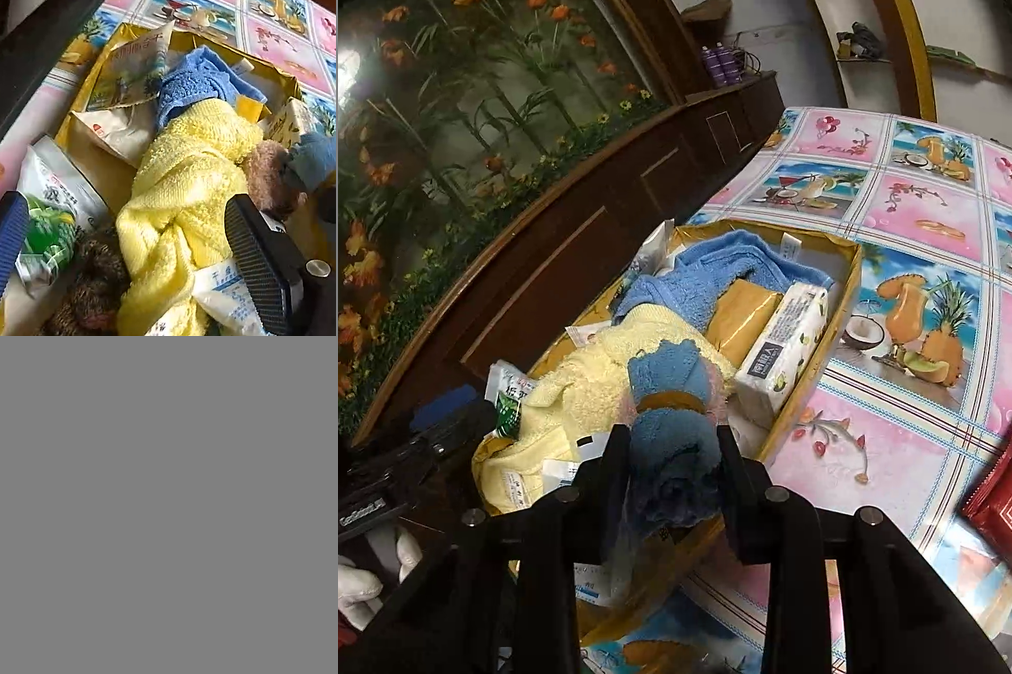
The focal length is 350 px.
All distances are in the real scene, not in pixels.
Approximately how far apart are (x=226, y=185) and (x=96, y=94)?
0.13 m

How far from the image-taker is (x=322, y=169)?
0.18m

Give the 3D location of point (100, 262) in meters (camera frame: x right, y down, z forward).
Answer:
(-0.029, 0.043, 0.148)

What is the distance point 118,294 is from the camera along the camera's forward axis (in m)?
0.14

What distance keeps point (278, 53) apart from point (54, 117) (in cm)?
33.0

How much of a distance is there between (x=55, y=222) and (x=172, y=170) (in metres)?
0.06

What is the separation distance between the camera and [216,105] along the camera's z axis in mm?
212

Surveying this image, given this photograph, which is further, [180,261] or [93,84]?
[93,84]

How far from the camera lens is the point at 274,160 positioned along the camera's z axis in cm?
20.3

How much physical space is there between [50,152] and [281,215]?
140 mm

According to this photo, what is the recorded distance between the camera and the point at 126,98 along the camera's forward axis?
0.23 metres

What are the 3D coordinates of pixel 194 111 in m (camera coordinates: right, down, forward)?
(0.017, -0.034, 0.209)

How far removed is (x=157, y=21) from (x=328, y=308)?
376 mm

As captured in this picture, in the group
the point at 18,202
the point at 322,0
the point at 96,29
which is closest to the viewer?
the point at 18,202

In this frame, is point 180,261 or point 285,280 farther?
point 180,261

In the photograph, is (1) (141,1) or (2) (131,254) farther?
(1) (141,1)

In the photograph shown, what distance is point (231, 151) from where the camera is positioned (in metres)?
0.20

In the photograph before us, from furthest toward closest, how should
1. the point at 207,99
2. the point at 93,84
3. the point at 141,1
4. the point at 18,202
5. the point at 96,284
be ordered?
the point at 141,1, the point at 93,84, the point at 207,99, the point at 96,284, the point at 18,202

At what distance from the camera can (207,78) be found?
22.2cm

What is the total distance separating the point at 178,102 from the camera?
0.699ft

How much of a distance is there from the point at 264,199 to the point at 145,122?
0.09 m

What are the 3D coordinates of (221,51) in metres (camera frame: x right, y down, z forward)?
(0.052, -0.108, 0.311)

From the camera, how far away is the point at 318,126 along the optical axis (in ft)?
1.19
